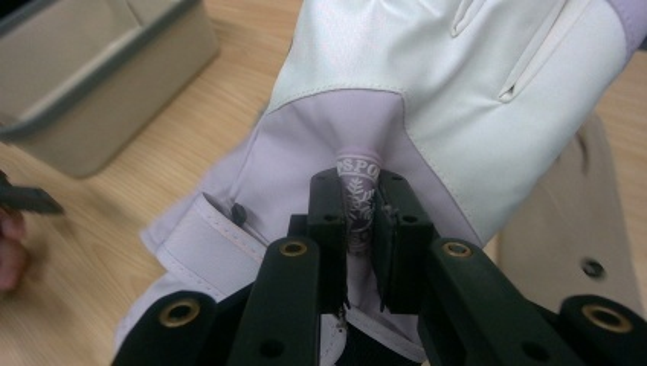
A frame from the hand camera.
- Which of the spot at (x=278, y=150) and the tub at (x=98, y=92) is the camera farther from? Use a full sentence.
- From the camera's viewpoint, the farther of the spot at (x=278, y=150) and the tub at (x=98, y=92) is the tub at (x=98, y=92).
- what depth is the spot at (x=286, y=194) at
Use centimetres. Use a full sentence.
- The camera is separated from the spot at (x=286, y=194) by 11.8 cm.
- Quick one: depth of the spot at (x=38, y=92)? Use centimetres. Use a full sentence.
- The z-distance from the camera to the spot at (x=38, y=92) is 42.5 cm.
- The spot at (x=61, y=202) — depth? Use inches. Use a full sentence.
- Relative to the camera, the spot at (x=61, y=202) sits at a depth of 13.4 in.
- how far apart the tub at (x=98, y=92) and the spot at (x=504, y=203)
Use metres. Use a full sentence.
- The actual distance between the tub at (x=98, y=92) and the spot at (x=504, y=203) is close to 0.356 m.
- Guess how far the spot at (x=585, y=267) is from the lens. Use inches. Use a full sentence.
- The range from the camera to the spot at (x=585, y=267) is 9.2 in.
